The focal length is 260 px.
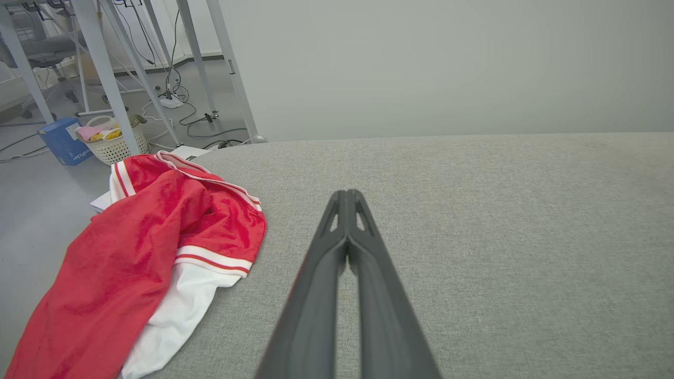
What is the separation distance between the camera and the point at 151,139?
135.5 centimetres

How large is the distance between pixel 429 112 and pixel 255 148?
429 mm

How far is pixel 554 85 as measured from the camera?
554 mm

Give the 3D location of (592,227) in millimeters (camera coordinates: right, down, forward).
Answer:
(263, 49, 253)

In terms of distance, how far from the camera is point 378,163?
0.377 m

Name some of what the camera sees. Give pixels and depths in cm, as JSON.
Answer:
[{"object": "garment", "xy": [142, 257], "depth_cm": 23.6}, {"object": "blue box", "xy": [60, 139], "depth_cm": 115.6}, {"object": "white basket", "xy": [115, 143], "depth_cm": 112.3}]

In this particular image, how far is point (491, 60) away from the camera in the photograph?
542 mm

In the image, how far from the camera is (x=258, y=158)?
0.432 m

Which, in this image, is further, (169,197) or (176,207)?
(169,197)

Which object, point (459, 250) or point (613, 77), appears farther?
point (613, 77)

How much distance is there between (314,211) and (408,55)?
1.451 feet

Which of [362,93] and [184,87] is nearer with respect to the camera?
[362,93]

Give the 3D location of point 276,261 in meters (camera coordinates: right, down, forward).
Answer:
(-0.061, 0.083, 0.261)

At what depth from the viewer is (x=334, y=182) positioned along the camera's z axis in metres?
0.349

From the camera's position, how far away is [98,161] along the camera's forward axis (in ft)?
4.075

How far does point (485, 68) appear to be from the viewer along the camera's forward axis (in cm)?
55.5

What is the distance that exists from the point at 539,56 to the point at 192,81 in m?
2.547

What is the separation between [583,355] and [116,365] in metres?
0.358
